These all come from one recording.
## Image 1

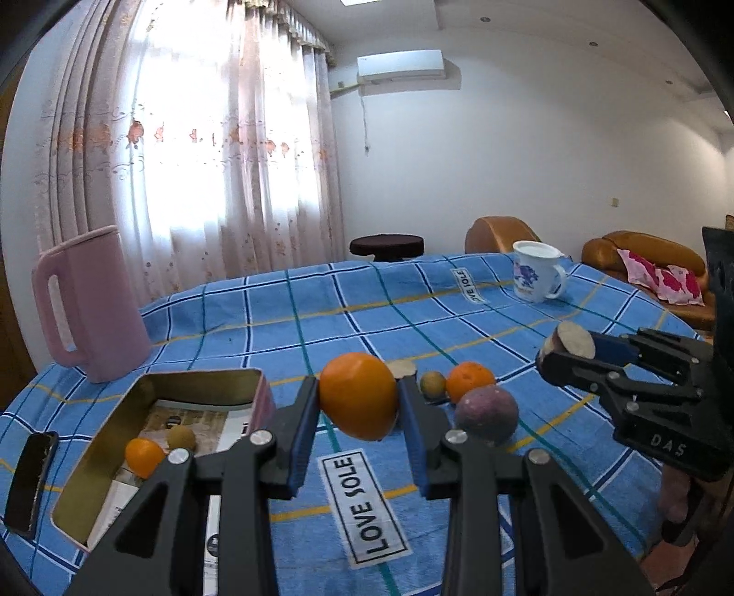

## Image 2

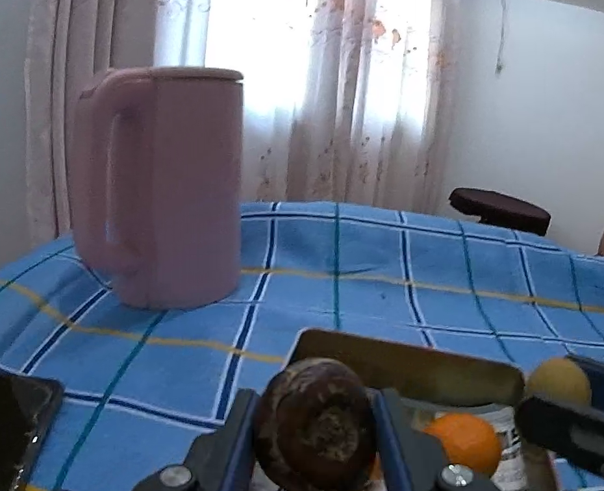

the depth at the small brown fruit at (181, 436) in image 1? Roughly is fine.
19 centimeters

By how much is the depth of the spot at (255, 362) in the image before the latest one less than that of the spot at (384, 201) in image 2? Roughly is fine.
178 centimeters

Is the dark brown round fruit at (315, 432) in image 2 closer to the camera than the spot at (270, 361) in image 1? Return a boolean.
true

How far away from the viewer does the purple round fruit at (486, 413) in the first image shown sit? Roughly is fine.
17 centimeters

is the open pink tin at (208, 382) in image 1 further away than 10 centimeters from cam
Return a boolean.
true

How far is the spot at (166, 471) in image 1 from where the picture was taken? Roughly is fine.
6 centimeters

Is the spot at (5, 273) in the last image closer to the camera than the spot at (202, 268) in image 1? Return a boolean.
true

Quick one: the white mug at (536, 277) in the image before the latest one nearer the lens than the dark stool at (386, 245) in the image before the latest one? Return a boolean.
true

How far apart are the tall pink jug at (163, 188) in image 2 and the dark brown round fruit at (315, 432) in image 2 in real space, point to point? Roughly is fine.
27 centimeters

